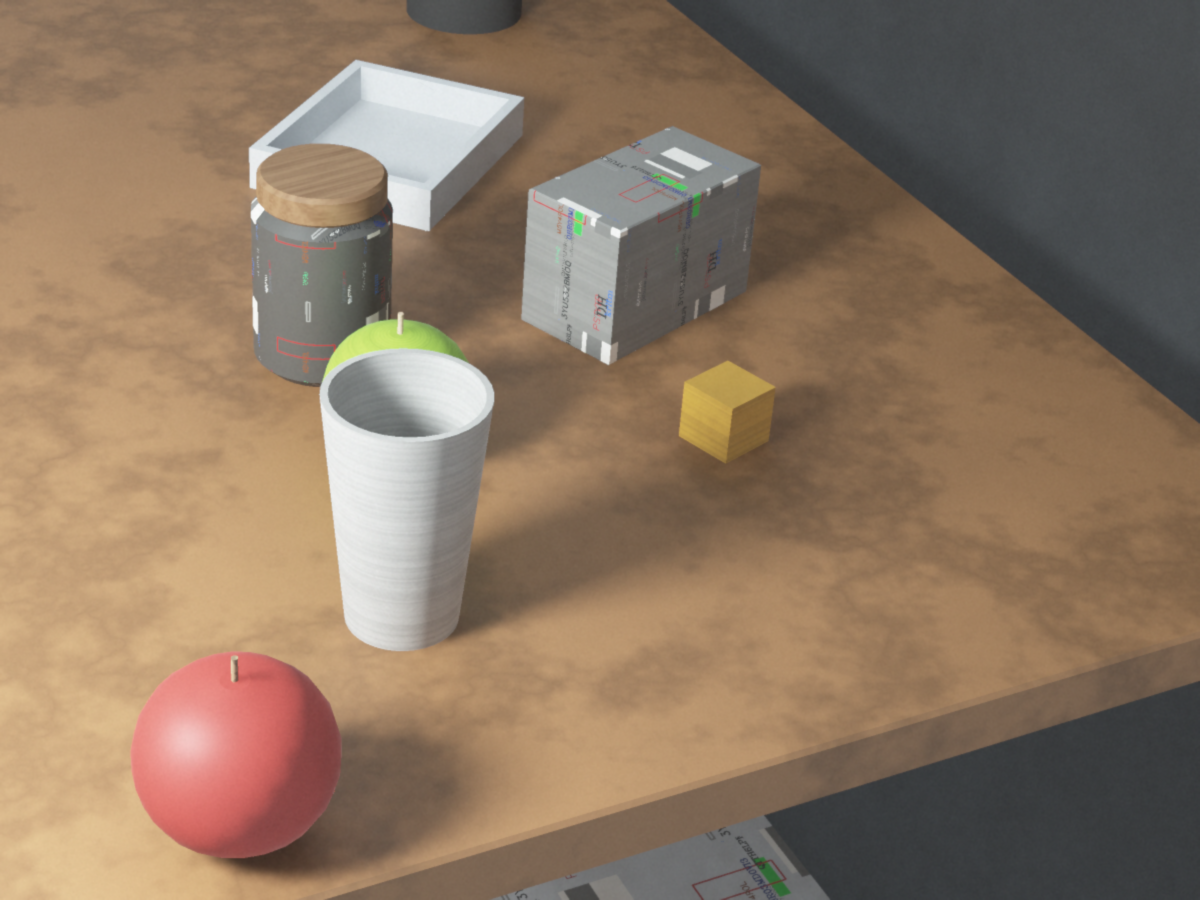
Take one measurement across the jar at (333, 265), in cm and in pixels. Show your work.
True size ≈ 6.5 cm
Edges: (252, 265), (391, 265)
Apparent size = 391 - 252 = 139 px
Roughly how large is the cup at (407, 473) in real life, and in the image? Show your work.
True size ≈ 12.3 cm
Edges: (407, 349), (407, 650)
Apparent size = 650 - 349 = 301 px
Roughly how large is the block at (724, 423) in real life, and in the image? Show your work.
True size ≈ 4.7 cm
Edges: (720, 459), (732, 363)
Apparent size = sqrt((732 - 720)^2 + (459 - 363)^2) = 97 px
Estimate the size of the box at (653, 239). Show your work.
True size ≈ 13.3 cm
Edges: (523, 297), (757, 193)
Apparent size = sqrt((757 - 523)^2 + (297 - 193)^2) = 256 px
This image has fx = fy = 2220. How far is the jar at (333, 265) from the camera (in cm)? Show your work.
Depth = focal length * true size / apparent size = 2220 * 6.5 / 139 = 103.8 cm
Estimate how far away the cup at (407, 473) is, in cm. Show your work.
Depth = focal length * true size / apparent size = 2220 * 12.3 / 301 = 90.7 cm
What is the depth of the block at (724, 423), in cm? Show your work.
Depth = focal length * true size / apparent size = 2220 * 4.7 / 97 = 107.6 cm
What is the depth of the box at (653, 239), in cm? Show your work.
Depth = focal length * true size / apparent size = 2220 * 13.3 / 256 = 115.3 cm
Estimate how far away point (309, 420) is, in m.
1.050
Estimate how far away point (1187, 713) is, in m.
1.287
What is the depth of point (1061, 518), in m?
1.025
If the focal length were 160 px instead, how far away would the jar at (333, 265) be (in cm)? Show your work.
Depth = focal length * true size / apparent size = 160 * 6.5 / 139 = 7.5 cm
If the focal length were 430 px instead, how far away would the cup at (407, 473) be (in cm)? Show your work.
Depth = focal length * true size / apparent size = 430 * 12.3 / 301 = 17.6 cm
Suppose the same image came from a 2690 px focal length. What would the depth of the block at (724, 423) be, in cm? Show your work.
Depth = focal length * true size / apparent size = 2690 * 4.7 / 97 = 130.3 cm
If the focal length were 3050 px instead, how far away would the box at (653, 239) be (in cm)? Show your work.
Depth = focal length * true size / apparent size = 3050 * 13.3 / 256 = 158.5 cm
